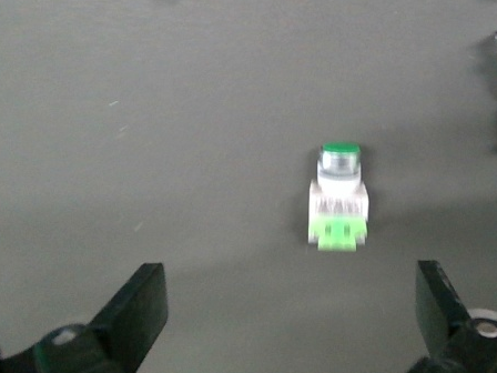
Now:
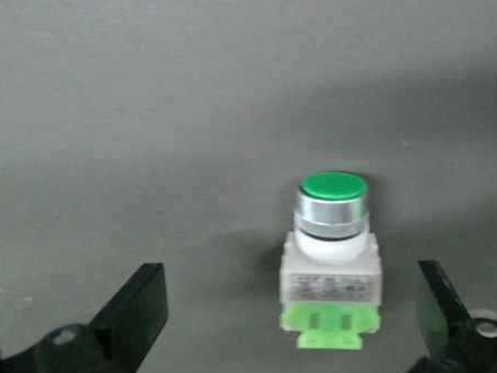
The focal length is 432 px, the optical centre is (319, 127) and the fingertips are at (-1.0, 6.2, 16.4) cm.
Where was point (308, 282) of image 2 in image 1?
[325, 205]
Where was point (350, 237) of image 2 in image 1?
[349, 178]
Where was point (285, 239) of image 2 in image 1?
[312, 181]
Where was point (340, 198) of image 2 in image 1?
[344, 154]
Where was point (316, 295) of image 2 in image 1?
[330, 213]
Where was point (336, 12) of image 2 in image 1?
[343, 48]
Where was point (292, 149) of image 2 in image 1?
[315, 127]
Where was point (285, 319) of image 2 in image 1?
[311, 229]
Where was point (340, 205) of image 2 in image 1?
[344, 159]
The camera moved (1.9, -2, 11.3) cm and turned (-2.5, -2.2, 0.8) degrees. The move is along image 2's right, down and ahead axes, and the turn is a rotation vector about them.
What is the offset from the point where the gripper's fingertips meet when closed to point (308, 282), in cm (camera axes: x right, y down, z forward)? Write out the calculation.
Same point in image 1: (325, 205)
Lens distortion: small
Corrected for the turn = (325, 205) rotated by (2.5, 2.2, -0.8) degrees = (342, 186)
Parallax in y = 186 - 282 = -96 px
Pixels from centre = 186 - 127 = 59 px
Depth = (focal length × move down - pixels from centre × move ahead) / parallax = (432 × (-2) - 59 × 11.3) / (-96) = (-864 - 666.7) / (-96) = -1530.7 / (-96) = 15.9 cm
Right of the camera = (x - centre x) × depth / focal length = (308 - 319) × 15.9 / 432 = -0.4 cm
Down from the camera = (y - centre y) × depth / focal length = (282 - 127) × 15.9 / 432 = 5.7 cm
Offset = (right, down, depth) - fingertips = (-0.4, 5.7, 15.9) - (-1.0, 6.2, 16.4) = (0.6, -0.5, -0.5) cm
Is that point where the fingertips would close? yes
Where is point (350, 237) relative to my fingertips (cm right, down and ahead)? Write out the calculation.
Same point in image 1: (349, 178)
Lens distortion: small
Corrected for the turn = (349, 178) rotated by (2.5, 2.2, -0.8) degrees = (366, 159)
Parallax in y = 159 - 237 = -78 px
Pixels from centre = 159 - 127 = 32 px
Depth = (focal length × move down - pixels from centre × move ahead) / parallax = (432 × (-2) - 32 × 11.3) / (-78) = (-864 - 361.6) / (-78) = -1225.6 / (-78) = 15.7 cm
Right of the camera = (x - centre x) × depth / focal length = (350 - 319) × 15.7 / 432 = 1.1 cm
Down from the camera = (y - centre y) × depth / focal length = (237 - 127) × 15.7 / 432 = 4.0 cm
Offset = (right, down, depth) - fingertips = (1.1, 4.0, 15.7) - (-1.0, 6.2, 16.4) = (2.1, -2.2, -0.7) cm
Is that point where the fingertips would close? no
